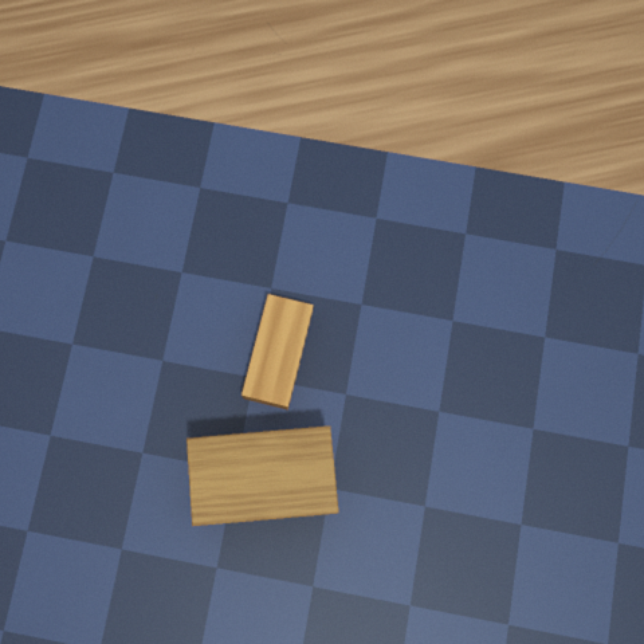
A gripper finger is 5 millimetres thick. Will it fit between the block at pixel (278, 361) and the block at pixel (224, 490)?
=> yes
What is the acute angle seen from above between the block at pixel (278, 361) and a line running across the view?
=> 76 degrees
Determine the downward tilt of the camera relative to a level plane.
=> 78 degrees
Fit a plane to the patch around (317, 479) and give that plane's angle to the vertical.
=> 90 degrees
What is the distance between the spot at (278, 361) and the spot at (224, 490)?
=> 53 millimetres
